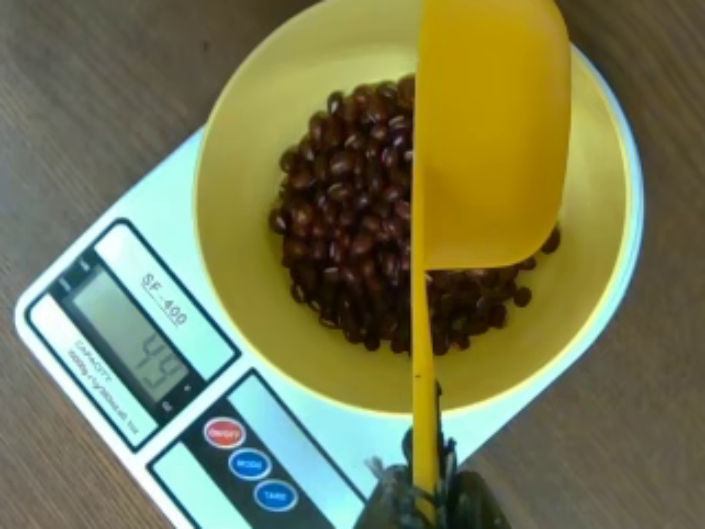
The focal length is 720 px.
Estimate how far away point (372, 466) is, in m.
0.25
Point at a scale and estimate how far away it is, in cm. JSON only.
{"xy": [242, 453], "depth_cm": 25.3}
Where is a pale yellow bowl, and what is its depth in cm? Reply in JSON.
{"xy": [341, 47], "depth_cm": 21.6}
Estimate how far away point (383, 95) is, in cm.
23.6
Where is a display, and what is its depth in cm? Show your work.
Position in the image: (135, 343)
Endpoints: (83, 284), (169, 387)
Apparent span = sqrt((169 - 83)^2 + (387 - 284)^2) = 134 px
Actual span ≈ 5.0 cm
Depth = focal length * actual span / apparent span = 720 * 5.0 / 134 = 26.9 cm
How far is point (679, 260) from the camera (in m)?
0.27
